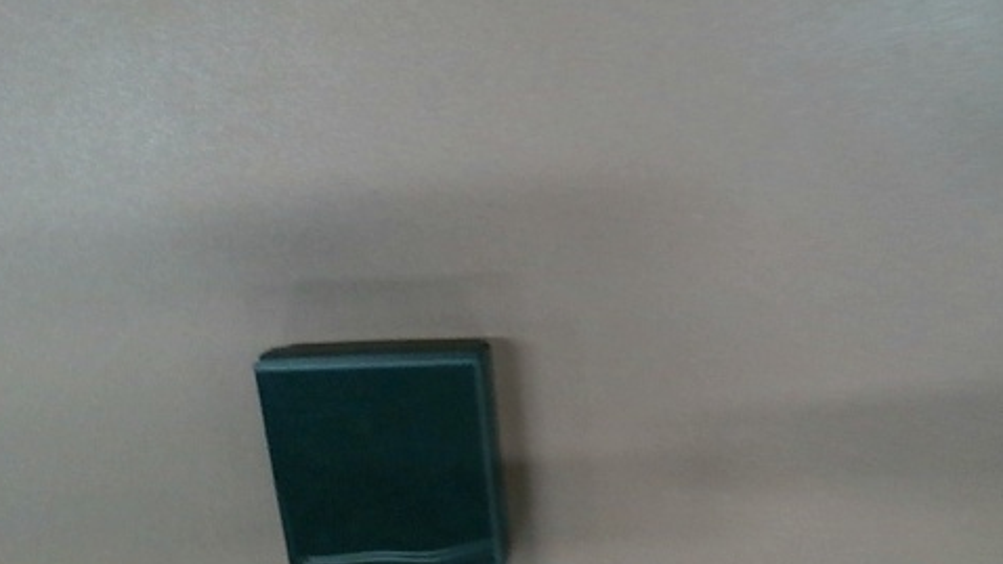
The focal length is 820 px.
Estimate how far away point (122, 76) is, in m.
0.24
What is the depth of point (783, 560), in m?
0.26
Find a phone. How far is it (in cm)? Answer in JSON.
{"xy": [387, 472], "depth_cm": 24.3}
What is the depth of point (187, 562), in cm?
28.2
